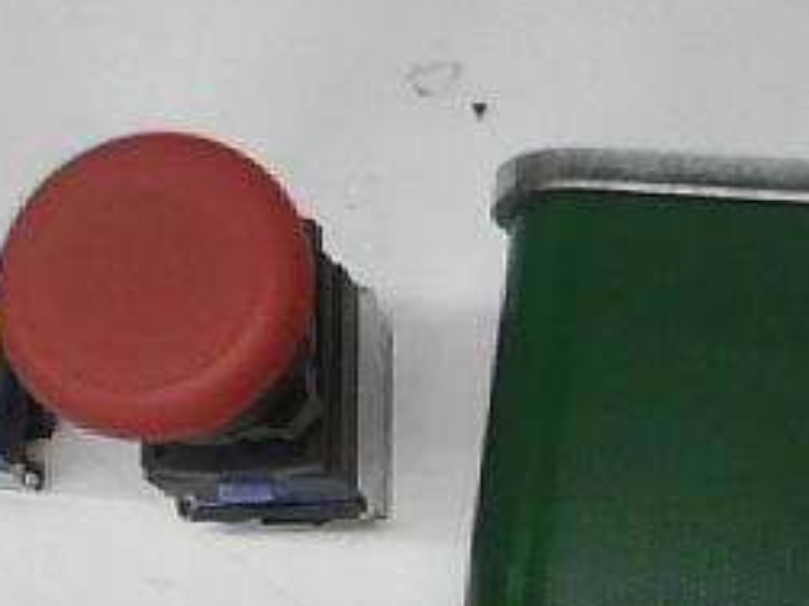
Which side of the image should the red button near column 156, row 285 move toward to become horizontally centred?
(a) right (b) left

(a) right

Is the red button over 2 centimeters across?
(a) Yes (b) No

(a) Yes

